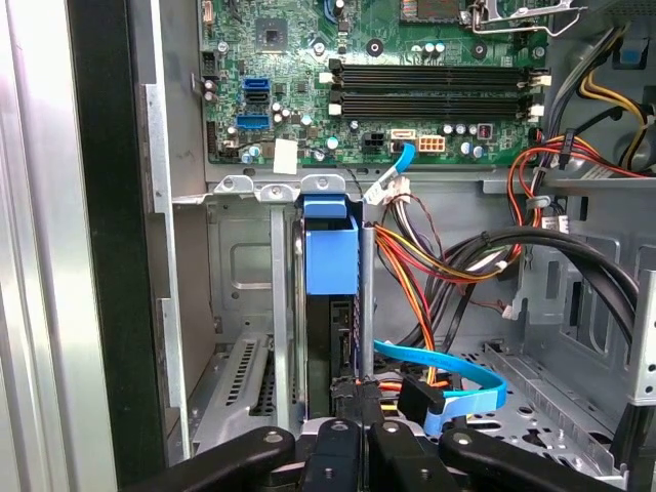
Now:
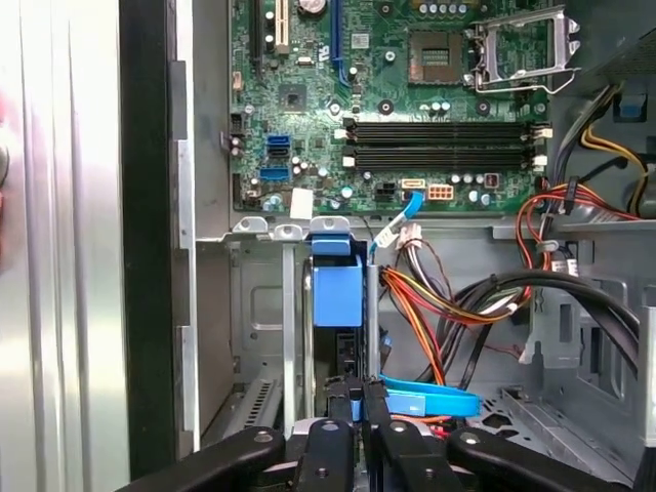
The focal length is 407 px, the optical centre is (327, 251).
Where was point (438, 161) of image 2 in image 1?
[429, 109]
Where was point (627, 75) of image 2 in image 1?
[634, 16]
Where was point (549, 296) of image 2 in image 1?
[539, 253]
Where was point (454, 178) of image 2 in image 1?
[446, 129]
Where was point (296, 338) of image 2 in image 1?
[287, 307]
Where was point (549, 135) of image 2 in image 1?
[548, 83]
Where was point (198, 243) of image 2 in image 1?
[175, 205]
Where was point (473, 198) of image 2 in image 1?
[464, 150]
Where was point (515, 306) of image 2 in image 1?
[504, 264]
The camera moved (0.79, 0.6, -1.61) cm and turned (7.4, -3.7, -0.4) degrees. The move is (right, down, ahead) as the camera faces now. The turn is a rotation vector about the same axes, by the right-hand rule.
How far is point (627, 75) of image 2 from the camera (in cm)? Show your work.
Same point in image 1: (634, 16)
Lens distortion: small
Without the rotation = (634, 16) rotated by (-7.4, 3.7, 0.4) degrees = (657, 74)
Parallax in x = 657 − 627 = 30 px
Pixels from centre = 657 − 327 = 330 px
Depth = (focal length × move right − pixels from centre × move ahead) / parallax = (407 × 0.79 − 330 × (-1.61)) / 30 = (321.53 − (-531.3)) / 30 = 852.83 / 30 = 28.4 cm
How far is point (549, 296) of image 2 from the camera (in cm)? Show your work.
Same point in image 1: (539, 253)
Lens distortion: small
Without the rotation = (539, 253) rotated by (-7.4, 3.7, 0.4) degrees = (576, 309)
Parallax in x = 576 − 549 = 27 px
Pixels from centre = 576 − 327 = 249 px
Depth = (focal length × move right − pixels from centre × move ahead) / parallax = (407 × 0.79 − 249 × (-1.61)) / 27 = (321.53 − (-400.89)) / 27 = 722.42 / 27 = 26.8 cm
